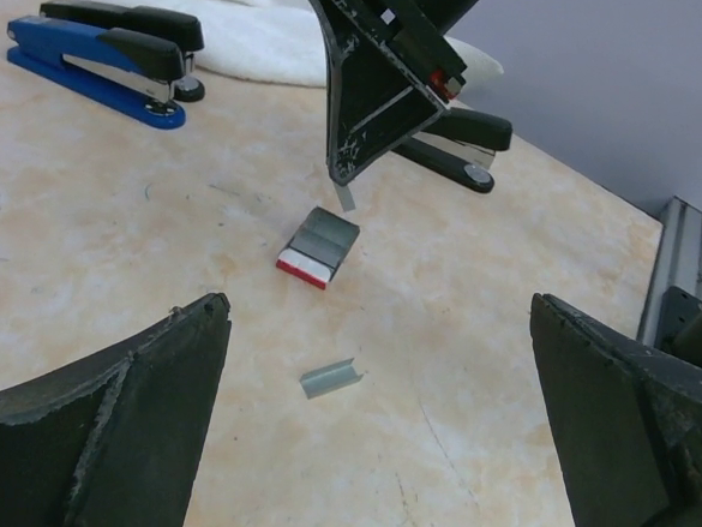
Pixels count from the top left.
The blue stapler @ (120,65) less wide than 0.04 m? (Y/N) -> N
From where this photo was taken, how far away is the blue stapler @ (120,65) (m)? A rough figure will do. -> ~0.41 m
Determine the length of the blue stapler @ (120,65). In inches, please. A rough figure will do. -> ~6 in
